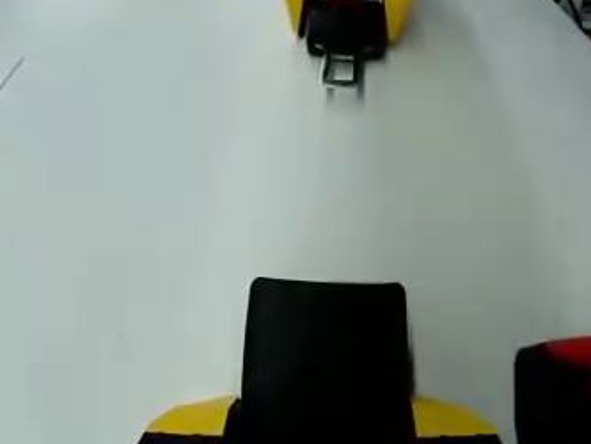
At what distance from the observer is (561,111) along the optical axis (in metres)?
0.193

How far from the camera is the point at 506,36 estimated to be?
0.783 feet

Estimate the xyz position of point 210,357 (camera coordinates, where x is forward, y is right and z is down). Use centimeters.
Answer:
(13.3, -3.2, 5.1)

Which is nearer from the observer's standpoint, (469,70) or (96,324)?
(96,324)

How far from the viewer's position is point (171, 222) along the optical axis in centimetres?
16.5

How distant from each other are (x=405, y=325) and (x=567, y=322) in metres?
0.089

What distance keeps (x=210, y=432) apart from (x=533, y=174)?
0.186 meters

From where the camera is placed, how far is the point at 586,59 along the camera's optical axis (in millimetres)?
229

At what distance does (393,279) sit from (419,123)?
0.301 feet

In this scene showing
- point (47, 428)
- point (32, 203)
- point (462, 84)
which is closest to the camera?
point (47, 428)

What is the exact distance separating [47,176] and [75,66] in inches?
4.78

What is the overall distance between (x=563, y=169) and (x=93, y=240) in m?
0.248

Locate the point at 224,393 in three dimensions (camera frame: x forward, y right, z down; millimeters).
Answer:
(125, -26, 62)

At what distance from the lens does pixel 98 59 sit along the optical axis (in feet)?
0.820

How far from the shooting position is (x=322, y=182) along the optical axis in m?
0.171

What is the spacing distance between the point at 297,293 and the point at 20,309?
144 mm

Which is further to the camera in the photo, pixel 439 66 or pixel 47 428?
pixel 439 66

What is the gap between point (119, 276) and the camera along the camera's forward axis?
15.2cm

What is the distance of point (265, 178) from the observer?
17.4cm

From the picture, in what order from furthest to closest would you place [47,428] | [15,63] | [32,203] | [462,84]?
[15,63]
[462,84]
[32,203]
[47,428]

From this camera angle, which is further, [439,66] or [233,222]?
[439,66]

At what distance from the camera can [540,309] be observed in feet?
0.430

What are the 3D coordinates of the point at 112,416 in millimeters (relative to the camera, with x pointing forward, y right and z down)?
(121, -73, 76)
